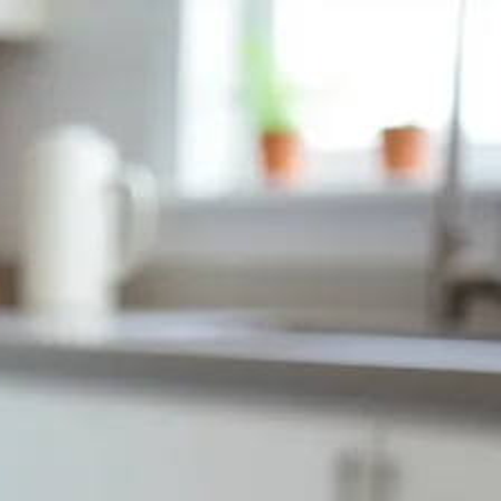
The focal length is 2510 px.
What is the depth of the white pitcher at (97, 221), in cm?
367.6
